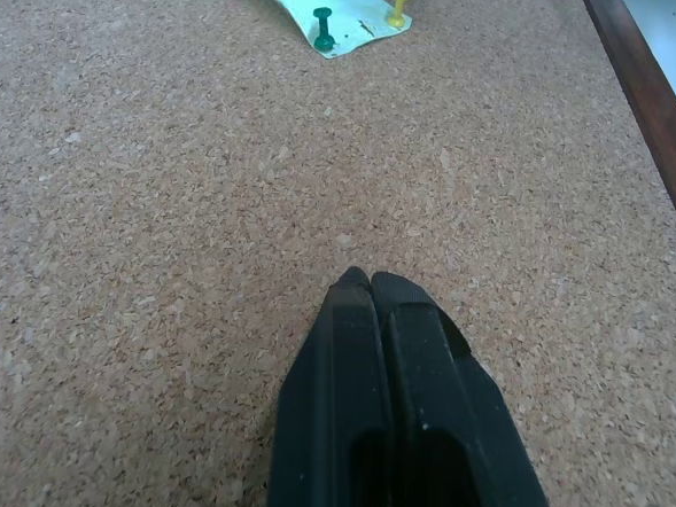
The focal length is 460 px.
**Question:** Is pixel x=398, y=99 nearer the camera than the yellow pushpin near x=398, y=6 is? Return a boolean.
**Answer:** true

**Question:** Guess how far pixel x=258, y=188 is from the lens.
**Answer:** 0.125 m

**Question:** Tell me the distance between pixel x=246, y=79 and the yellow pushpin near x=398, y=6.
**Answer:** 0.074 m

